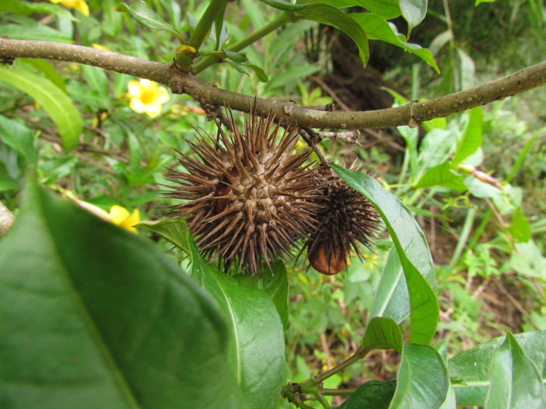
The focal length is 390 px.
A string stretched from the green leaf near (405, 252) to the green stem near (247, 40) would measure 4 in.
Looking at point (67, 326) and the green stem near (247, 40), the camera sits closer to point (67, 326).
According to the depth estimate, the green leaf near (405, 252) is 5 in from the camera.
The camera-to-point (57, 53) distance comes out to 7 in.
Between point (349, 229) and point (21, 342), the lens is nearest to point (21, 342).
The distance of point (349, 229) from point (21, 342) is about 5 in.
